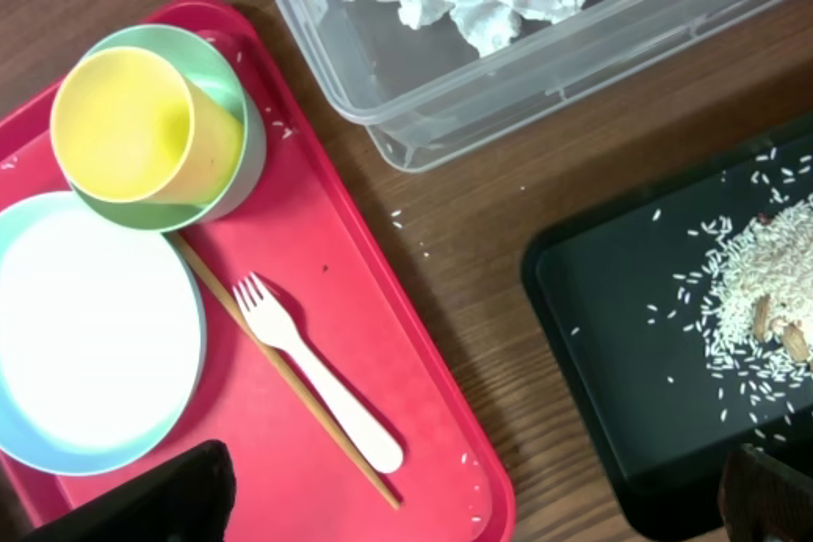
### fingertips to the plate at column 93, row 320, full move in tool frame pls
262 mm left, 96 mm down, 226 mm forward.

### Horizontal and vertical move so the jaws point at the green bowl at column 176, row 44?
173 mm left, 74 mm up.

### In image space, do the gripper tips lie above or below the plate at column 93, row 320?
Below.

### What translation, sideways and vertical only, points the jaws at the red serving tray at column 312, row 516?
108 mm left, 206 mm down.

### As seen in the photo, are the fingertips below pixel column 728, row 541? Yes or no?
No.

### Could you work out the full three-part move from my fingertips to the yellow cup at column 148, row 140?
181 mm left, 27 mm up, 209 mm forward.

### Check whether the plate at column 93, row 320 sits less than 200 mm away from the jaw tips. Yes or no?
No.

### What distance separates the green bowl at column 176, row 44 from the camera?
287 mm.

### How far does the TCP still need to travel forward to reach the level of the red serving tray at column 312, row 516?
164 mm.

